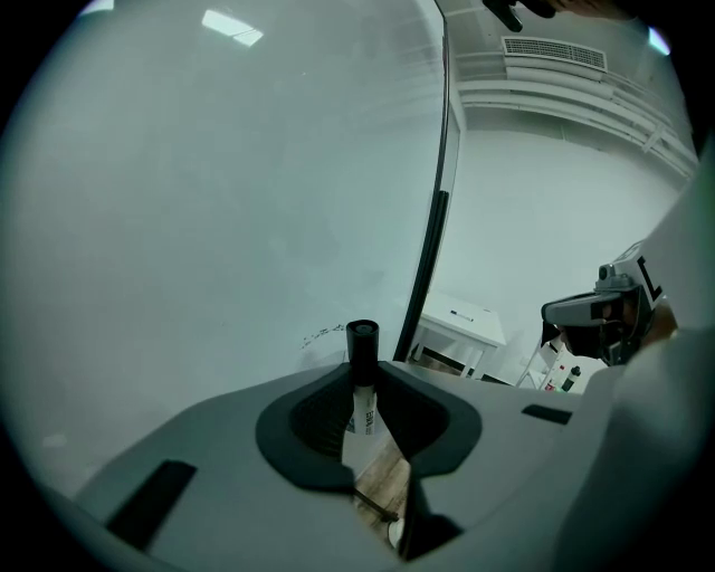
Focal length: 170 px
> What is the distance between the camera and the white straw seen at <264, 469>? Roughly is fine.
I don't see the white straw anywhere in the frame.
